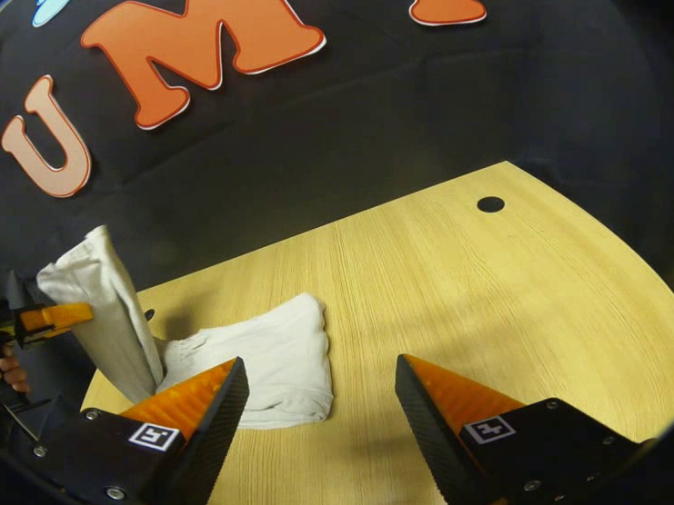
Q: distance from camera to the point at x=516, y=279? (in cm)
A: Around 35.1 cm
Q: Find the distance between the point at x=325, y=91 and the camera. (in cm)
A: Around 41.4 cm
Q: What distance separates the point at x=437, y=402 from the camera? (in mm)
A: Around 99 mm
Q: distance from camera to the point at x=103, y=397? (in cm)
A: Around 46.1 cm
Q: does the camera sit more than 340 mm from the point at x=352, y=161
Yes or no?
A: Yes
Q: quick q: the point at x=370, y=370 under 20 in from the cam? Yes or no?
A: Yes
